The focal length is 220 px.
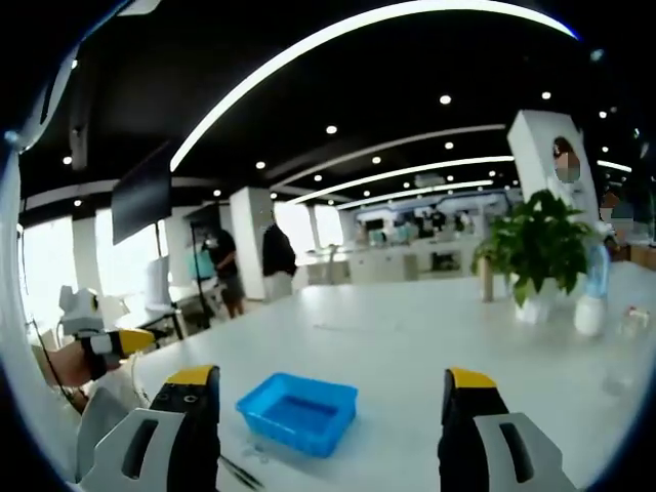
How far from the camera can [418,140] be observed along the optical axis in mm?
3112

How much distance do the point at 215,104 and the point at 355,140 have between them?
89.71 inches

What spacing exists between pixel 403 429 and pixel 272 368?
0.350 m

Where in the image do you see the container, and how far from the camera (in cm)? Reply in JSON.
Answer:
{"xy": [298, 413], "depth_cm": 31.0}

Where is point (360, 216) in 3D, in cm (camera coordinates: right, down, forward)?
(65.9, -101.5, 471.6)

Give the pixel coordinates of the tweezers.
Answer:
(241,473)

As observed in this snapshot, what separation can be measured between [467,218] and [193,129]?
504.0 centimetres

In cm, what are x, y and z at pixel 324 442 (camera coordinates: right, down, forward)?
(-0.7, 21.9, 19.9)

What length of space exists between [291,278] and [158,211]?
5.126 ft

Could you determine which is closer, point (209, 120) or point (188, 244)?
point (209, 120)

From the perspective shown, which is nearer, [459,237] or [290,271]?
[290,271]

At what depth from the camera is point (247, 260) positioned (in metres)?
4.000

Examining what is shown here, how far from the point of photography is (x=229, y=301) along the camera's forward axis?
248.4 cm

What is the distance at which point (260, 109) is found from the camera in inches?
77.74

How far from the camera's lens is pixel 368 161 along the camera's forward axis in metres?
3.952

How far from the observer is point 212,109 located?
134.1 centimetres

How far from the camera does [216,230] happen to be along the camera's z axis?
187.5cm

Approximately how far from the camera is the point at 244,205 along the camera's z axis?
385.1 cm
